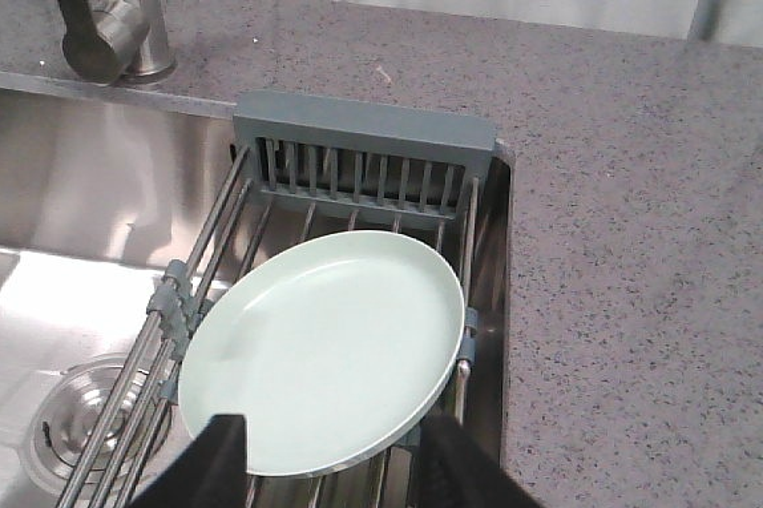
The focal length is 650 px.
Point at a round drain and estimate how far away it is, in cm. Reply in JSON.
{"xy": [64, 422], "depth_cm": 52.3}
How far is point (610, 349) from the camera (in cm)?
32.4
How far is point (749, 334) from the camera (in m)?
0.333
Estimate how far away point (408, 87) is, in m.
0.482
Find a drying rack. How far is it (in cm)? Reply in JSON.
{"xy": [380, 176], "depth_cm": 47.0}
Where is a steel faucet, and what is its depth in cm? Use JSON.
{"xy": [114, 39], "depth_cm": 42.9}
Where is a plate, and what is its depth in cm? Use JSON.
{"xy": [330, 346], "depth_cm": 38.3}
